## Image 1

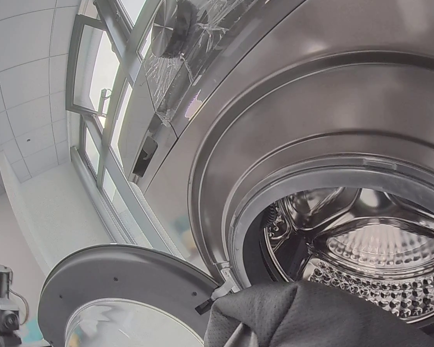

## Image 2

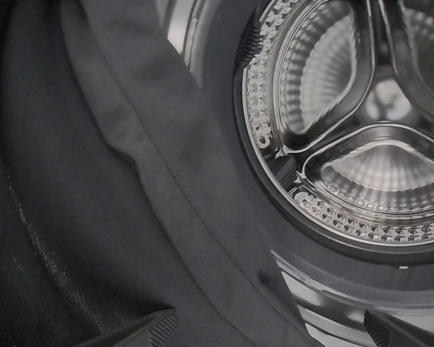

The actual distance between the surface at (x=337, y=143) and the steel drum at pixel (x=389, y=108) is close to 129 millimeters.
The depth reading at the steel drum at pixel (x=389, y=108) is 268 millimeters.
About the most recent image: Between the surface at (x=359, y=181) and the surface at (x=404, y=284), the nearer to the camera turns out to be the surface at (x=404, y=284).
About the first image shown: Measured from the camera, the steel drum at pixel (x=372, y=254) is 368 millimeters away.
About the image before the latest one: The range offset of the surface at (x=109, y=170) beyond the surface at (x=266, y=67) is 2542 millimeters.
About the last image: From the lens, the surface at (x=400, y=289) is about 104 millimeters away.
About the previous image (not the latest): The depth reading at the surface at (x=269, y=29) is 123 millimeters.
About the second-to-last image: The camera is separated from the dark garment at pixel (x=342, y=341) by 47 millimeters.
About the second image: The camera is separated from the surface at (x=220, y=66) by 195 millimeters.
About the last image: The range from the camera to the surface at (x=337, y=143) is 374 millimeters.
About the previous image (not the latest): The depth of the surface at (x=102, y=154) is 2816 millimeters.
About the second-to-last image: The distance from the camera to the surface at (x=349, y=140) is 120 millimeters.
